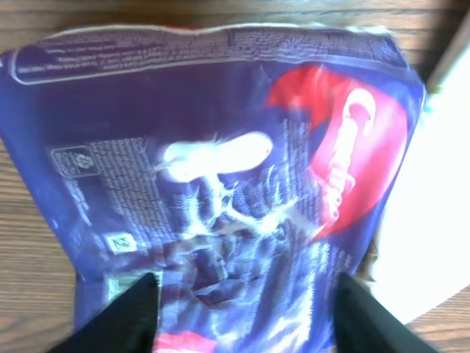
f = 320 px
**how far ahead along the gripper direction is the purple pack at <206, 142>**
0.7cm along the approach axis.

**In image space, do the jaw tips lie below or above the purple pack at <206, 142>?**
In the image, the jaw tips are below the purple pack at <206, 142>.

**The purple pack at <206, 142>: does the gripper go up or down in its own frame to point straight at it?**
It's up.

